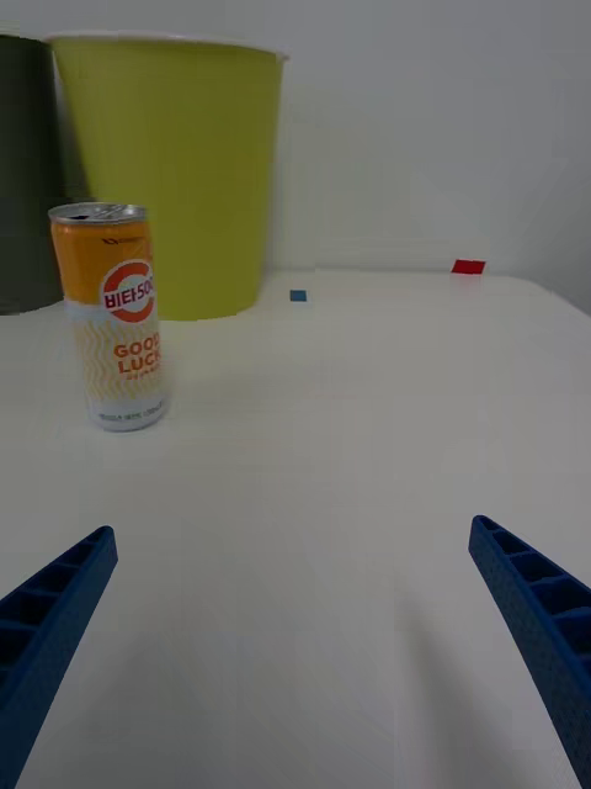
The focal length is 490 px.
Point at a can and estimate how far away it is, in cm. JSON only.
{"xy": [105, 264], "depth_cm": 25.5}
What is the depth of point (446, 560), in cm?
23.2
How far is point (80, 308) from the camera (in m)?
0.267
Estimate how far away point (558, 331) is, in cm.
50.3
